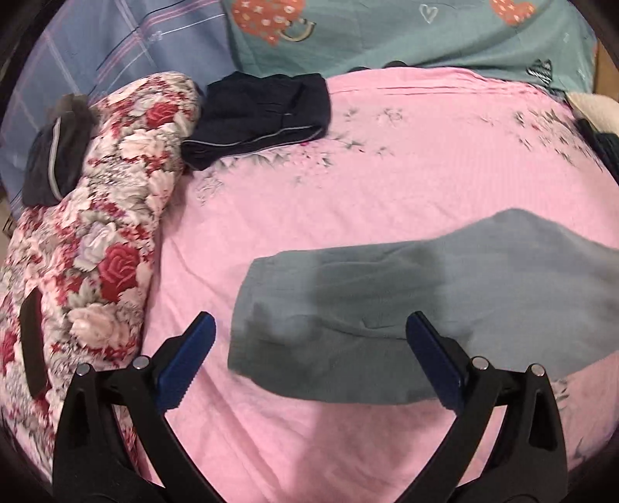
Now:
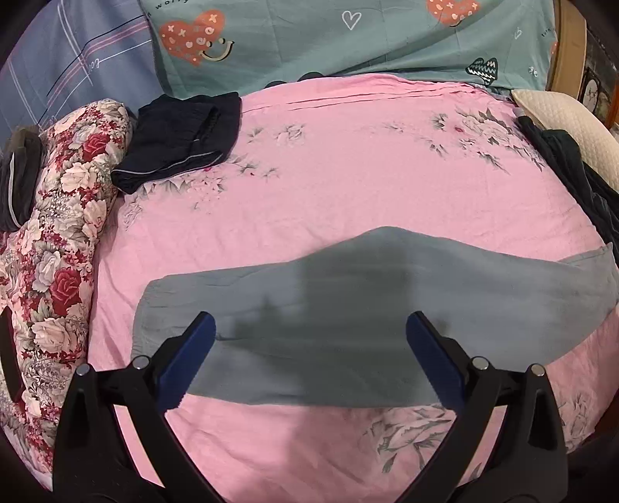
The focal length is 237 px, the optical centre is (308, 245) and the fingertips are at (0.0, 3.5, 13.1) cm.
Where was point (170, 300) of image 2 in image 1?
[293, 281]
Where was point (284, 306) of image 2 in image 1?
[431, 286]
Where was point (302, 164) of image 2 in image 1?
[413, 145]
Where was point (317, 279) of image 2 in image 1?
[466, 257]
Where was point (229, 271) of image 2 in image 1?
[365, 248]
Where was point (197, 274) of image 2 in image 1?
[324, 251]
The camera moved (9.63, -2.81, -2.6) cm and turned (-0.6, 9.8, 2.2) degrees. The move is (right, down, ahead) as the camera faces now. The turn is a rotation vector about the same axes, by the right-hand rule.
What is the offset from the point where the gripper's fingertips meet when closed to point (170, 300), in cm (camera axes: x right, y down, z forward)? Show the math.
In image 1: (293, 281)
Lens distortion: too large to triangulate
Depth ≈ 20.6 cm
Right of the camera ≈ -14.0 cm
Down from the camera ≈ 5.6 cm
From the fingertips = (right, down, depth) - fingertips = (-14.0, 5.6, 20.6) - (0.0, 3.5, 13.1) = (-14.0, 2.1, 7.5) cm
Would the fingertips close on that exact spot? no
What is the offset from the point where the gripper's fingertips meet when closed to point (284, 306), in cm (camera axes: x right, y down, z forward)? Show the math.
In image 1: (431, 286)
Lens distortion: too large to triangulate
Depth ≈ 20.9 cm
Right of the camera = (x - centre x) * depth / focal length = (284 - 308) * 20.9 / 237 = -2.1 cm
Down from the camera = (y - centre y) * depth / focal length = (306 - 245) * 20.9 / 237 = 5.4 cm
From the fingertips = (right, down, depth) - fingertips = (-2.1, 5.4, 20.9) - (0.0, 3.5, 13.1) = (-2.1, 1.9, 7.8) cm
Would the fingertips close on that exact spot? no
